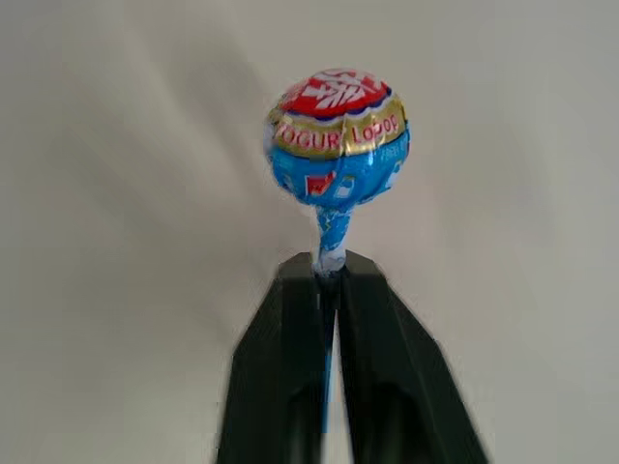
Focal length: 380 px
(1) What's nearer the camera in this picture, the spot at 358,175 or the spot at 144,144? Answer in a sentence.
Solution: That would be the spot at 358,175.
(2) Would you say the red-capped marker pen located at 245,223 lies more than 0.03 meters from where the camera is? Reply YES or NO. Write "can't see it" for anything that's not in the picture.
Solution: can't see it
